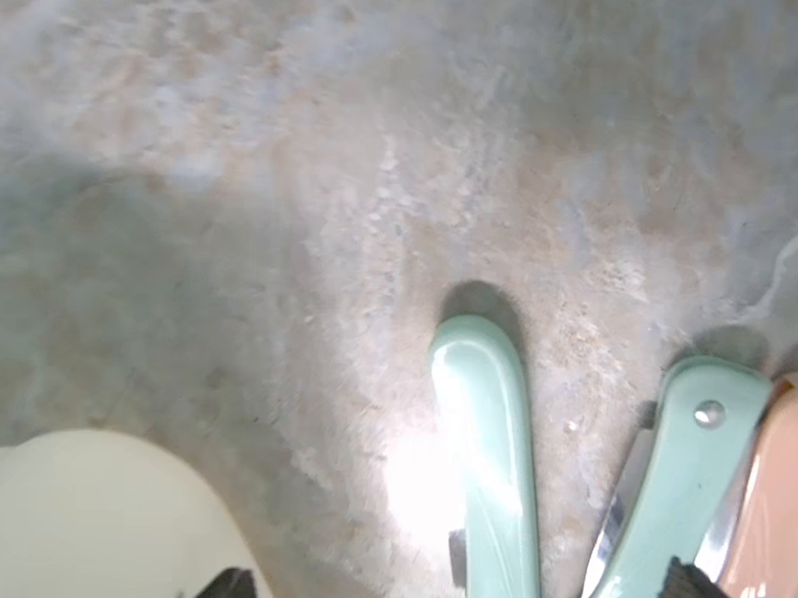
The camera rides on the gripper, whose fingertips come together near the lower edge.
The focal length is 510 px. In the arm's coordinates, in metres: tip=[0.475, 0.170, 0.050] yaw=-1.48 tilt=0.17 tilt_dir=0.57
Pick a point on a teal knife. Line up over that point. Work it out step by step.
Teal knife: at (477, 376)
Where the gripper would land: (459, 470)
Offset right in the image ≈ 0.003 m
Offset up in the image ≈ 0.025 m
Image right, in the arm's axes = (cos(yaw), sin(yaw)) = (cos(-1.48), sin(-1.48)) = (0.091, -0.996)
Image up, in the arm's axes = (-sin(yaw), cos(yaw)) = (0.996, 0.091)
Move = offset right * image right + offset up * image up = 0.003 * (0.091, -0.996) + 0.025 * (0.996, 0.091) = (0.025, -0.001) m
Target = tip + move = (0.475, 0.170) + (0.025, -0.001) = (0.500, 0.169) m
Distance to move = sqrt(0.025^2 + (-0.001)^2) = 0.025 m
Lined up before the move (within 0.02 m)? 0.025 >= 0.02, so no
